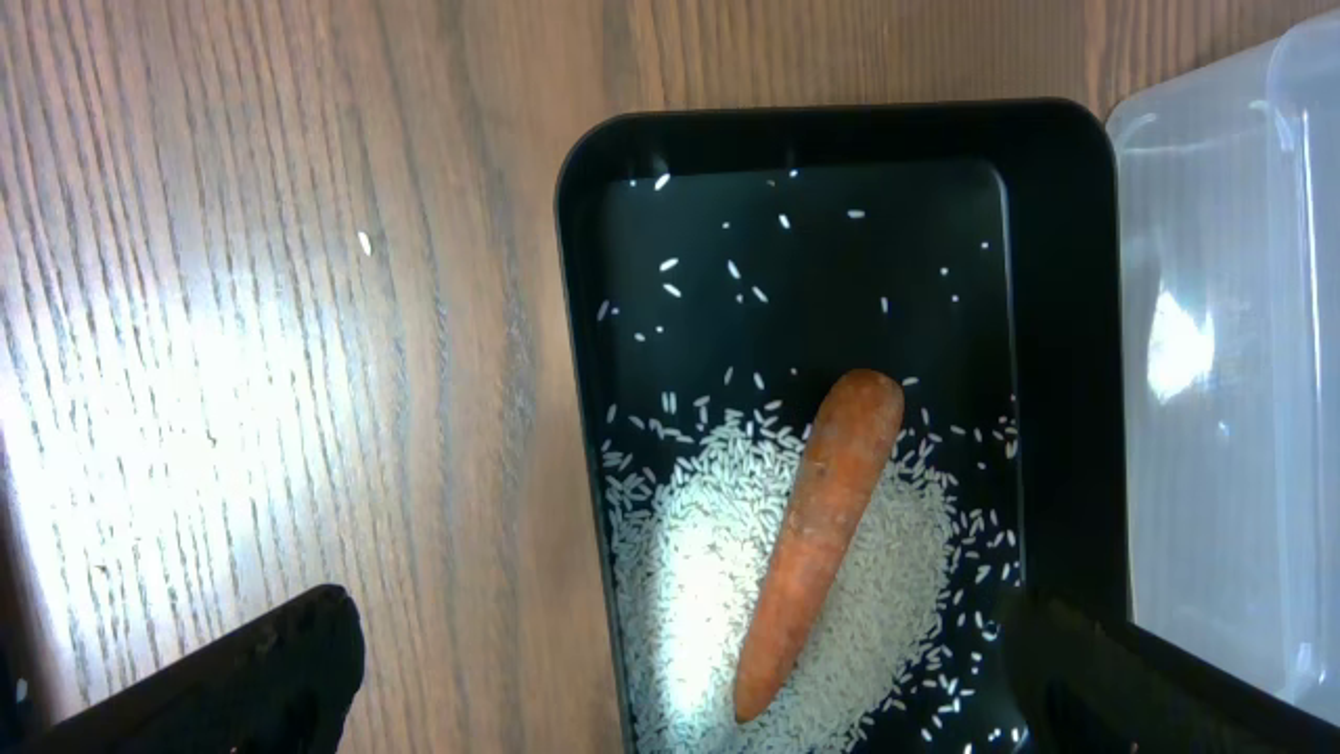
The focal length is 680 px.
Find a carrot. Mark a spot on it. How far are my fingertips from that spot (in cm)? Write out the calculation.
Where the fingertips would meet: pixel (667, 619), depth ≈ 9.5 cm
Carrot: pixel (853, 436), depth ≈ 22.2 cm
Forward = object depth - fingertip depth = 22.2 - 9.5 = 12.7 cm
Right of the fingertips ≈ 5.9 cm
Down from the fingertips ≈ -1.5 cm
Distance = √(forward² + right² + down²) = √(12.7² + 5.9² + (-1.5)²) = 14.1 cm
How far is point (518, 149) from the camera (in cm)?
21.7
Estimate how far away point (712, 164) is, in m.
0.22
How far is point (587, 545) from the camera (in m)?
0.23
